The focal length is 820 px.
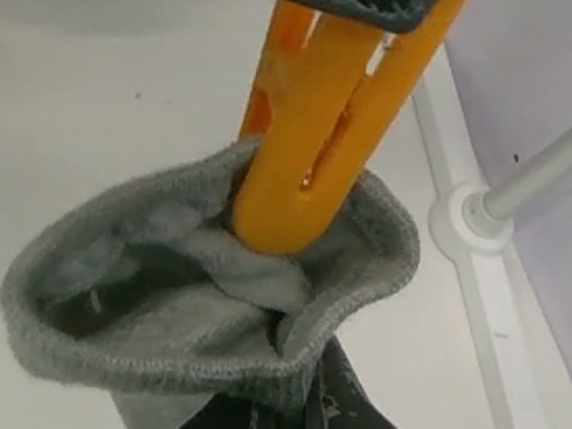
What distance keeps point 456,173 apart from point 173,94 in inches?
8.63

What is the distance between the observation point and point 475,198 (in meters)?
0.598

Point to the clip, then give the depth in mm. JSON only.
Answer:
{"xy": [317, 144], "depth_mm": 113}

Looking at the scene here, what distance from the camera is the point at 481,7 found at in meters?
0.636

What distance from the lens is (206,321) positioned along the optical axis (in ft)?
0.382

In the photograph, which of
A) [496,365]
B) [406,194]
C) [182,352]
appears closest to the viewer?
[182,352]

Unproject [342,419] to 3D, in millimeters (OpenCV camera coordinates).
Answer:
(7, 26, 102)

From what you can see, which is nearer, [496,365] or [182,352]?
[182,352]

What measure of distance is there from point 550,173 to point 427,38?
44.8 centimetres

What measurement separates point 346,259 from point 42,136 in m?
0.424

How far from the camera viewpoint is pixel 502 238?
0.594 meters

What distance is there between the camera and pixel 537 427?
0.548 meters

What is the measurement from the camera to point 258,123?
4.66 inches

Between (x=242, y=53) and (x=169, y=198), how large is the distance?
1.642 ft

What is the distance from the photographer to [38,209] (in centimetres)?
49.2

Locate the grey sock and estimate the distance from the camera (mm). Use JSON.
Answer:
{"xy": [161, 300], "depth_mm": 119}

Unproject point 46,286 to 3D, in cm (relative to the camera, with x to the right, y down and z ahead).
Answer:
(-3.2, 1.0, 11.0)

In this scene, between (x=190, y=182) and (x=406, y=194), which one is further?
(x=406, y=194)

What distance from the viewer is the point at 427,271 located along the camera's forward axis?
0.589 m
